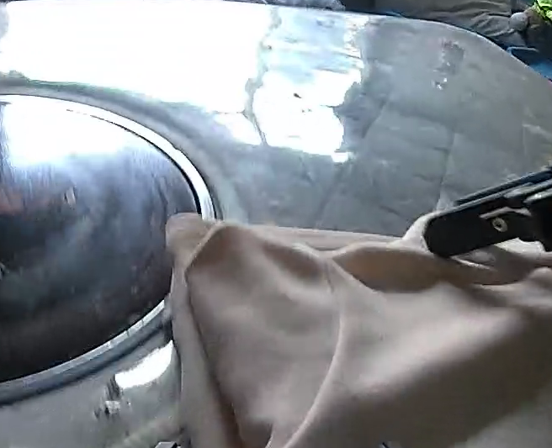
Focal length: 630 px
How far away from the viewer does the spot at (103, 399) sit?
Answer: 0.190 m
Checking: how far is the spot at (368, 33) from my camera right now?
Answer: 0.620 m
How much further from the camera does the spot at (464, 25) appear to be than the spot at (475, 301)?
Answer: 1.884 m
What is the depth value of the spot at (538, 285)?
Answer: 0.223 m
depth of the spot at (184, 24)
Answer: 0.524 m
